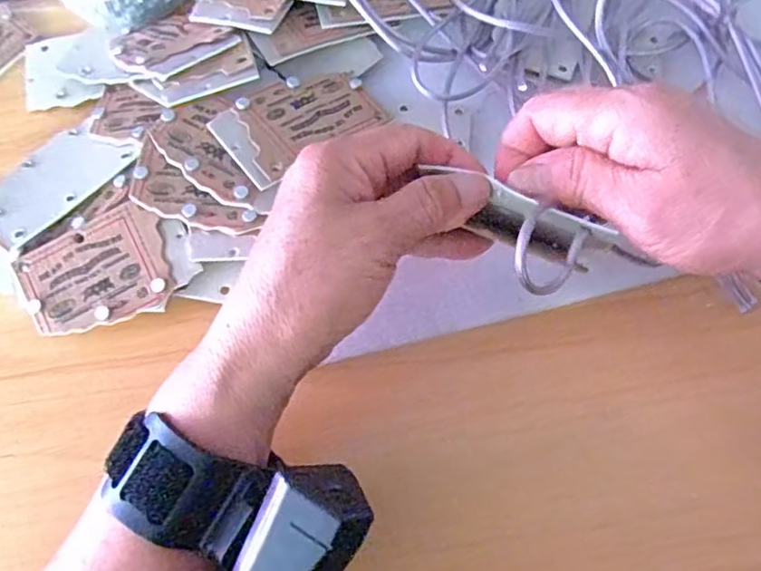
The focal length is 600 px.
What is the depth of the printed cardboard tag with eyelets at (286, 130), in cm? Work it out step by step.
Opposite edges: (229, 155), (361, 81)
Physical span ≈ 7.9 cm
Apparent span = √((361 − 229)² + (155 − 81)²) = 151 px
Depth = focal length × physical span / apparent span = 600 × 7.9 / 151 = 31.4 cm
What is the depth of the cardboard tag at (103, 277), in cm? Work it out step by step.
Opposite edges: (21, 292), (164, 246)
Physical span ≈ 7.5 cm
Apparent span = √((164 − 21)² + (292 − 246)²) = 150 px
Depth = focal length × physical span / apparent span = 600 × 7.5 / 150 = 30.0 cm
